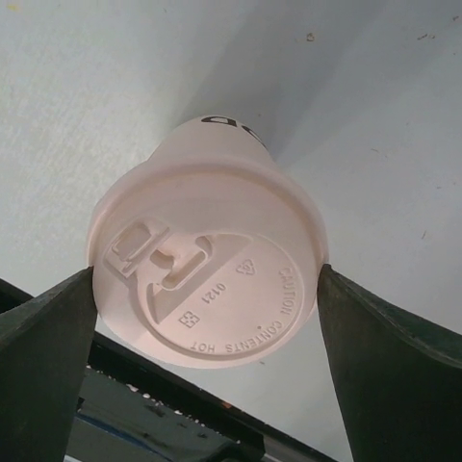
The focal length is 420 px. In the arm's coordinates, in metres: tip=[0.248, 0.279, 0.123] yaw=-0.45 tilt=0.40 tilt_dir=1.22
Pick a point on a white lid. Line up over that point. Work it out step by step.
White lid: at (209, 240)
Going straight down, the gripper lands at: (207, 278)
Offset right in the image ≈ 0.001 m
Offset up in the image ≈ 0.018 m
Image right, in the arm's axes = (cos(yaw), sin(yaw)) = (cos(-0.45), sin(-0.45)) = (0.900, -0.435)
Image up, in the arm's axes = (-sin(yaw), cos(yaw)) = (0.435, 0.900)
Move = offset right × image right + offset up × image up = 0.001 × (0.900, -0.435) + 0.018 × (0.435, 0.900) = (0.009, 0.016) m
Goal = tip + move = (0.248, 0.279) + (0.009, 0.016) = (0.257, 0.295) m
Length of the move = √(0.009² + 0.016²) = 0.018 m
Already lined up (within 0.02 m)? 0.018 < 0.02, so yes
